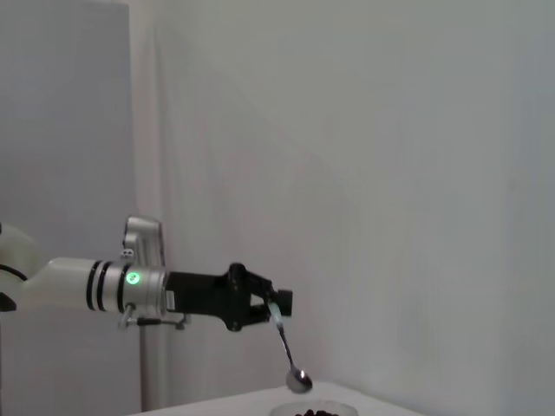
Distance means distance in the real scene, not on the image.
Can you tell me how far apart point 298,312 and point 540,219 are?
1.622 ft

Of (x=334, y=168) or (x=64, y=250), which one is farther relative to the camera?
(x=64, y=250)

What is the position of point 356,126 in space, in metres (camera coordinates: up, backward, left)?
(0.128, -0.809, -0.113)

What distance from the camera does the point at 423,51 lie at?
2.281 ft

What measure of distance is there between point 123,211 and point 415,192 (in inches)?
37.19

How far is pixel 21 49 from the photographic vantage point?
1.282 meters

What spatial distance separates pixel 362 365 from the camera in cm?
82.3

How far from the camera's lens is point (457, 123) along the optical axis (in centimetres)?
65.8

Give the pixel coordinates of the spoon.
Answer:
(290, 350)

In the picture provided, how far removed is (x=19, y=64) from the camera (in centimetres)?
128.1

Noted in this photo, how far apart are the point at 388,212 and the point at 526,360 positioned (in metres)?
0.265

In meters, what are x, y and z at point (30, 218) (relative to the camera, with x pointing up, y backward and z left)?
(-0.024, -1.309, 0.623)

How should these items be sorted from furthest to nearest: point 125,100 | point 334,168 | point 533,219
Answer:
point 125,100, point 334,168, point 533,219

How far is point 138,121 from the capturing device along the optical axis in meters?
1.624

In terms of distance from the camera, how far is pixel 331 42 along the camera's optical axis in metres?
0.846

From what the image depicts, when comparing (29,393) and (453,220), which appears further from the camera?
(29,393)

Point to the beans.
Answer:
[311,415]

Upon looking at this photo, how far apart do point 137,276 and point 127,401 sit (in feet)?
3.300

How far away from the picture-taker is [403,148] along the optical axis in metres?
0.732
